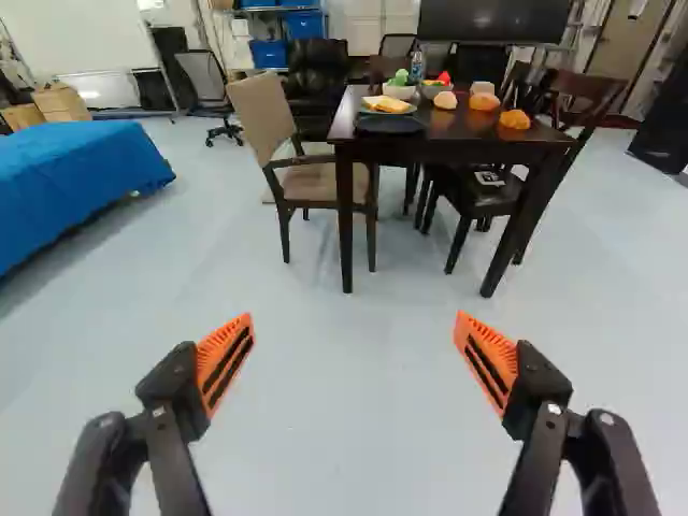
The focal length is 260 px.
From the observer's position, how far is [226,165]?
2.454 meters

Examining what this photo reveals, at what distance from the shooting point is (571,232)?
1600mm

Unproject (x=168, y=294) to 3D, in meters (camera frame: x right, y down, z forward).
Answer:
(-0.887, 0.121, 1.211)

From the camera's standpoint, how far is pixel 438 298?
3.863ft

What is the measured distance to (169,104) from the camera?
415.2cm

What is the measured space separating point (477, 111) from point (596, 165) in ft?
7.851

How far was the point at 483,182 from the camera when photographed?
3.871ft

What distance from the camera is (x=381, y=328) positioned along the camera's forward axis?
106.2 cm

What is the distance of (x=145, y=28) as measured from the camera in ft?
10.565

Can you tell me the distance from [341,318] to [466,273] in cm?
68.1

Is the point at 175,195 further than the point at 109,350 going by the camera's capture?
Yes

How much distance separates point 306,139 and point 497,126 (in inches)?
98.37

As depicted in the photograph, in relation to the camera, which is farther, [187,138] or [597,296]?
[187,138]

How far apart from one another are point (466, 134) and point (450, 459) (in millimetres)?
987

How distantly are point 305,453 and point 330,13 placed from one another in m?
4.885

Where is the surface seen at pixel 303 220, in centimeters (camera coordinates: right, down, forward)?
(-33.0, -31.2, 167.3)

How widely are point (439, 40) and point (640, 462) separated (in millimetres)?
4271

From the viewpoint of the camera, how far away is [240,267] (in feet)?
4.424

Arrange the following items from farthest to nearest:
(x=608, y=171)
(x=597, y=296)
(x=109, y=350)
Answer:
(x=608, y=171)
(x=597, y=296)
(x=109, y=350)

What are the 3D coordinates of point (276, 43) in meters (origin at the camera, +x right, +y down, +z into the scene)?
(-0.993, -2.884, 3.230)

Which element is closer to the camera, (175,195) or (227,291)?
(227,291)

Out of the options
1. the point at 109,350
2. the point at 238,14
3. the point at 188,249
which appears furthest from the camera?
the point at 238,14

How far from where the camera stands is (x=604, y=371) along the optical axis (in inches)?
36.90
